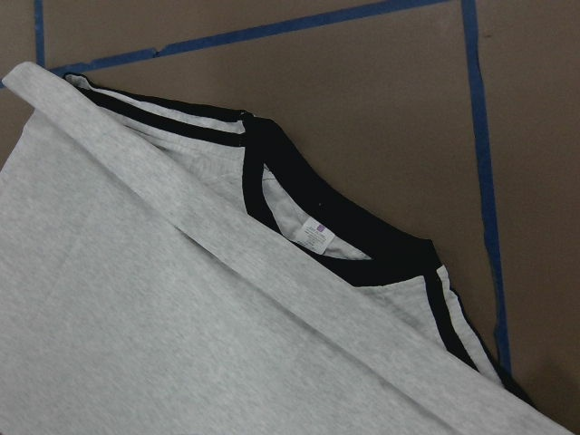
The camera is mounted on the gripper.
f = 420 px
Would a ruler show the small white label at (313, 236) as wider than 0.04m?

No.

